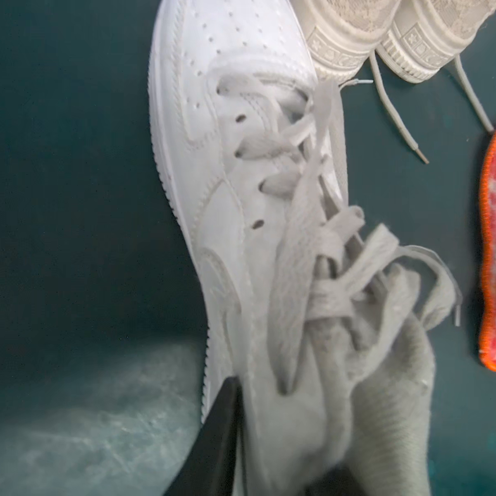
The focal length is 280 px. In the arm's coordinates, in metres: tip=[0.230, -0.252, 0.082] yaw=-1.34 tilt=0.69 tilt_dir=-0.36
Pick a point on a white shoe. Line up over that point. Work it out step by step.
White shoe: at (345, 26)
Going straight down, the gripper lands at: (215, 347)
Error right in the picture ≈ 0.056 m
Error up in the picture ≈ 0.164 m
Picture right, in the arm's axes = (cos(yaw), sin(yaw)) = (cos(-1.34), sin(-1.34)) = (0.229, -0.973)
Picture up, in the arm's axes = (-sin(yaw), cos(yaw)) = (0.973, 0.229)
Move = error right × picture right + error up × picture up = 0.056 × (0.229, -0.973) + 0.164 × (0.973, 0.229) = (0.172, -0.017) m
New position = tip + move = (0.230, -0.252) + (0.172, -0.017) = (0.402, -0.269) m
Distance to move = √(0.172² + (-0.017)²) = 0.173 m
Lined up already (within 0.02 m)? 0.173 ≥ 0.02, so no
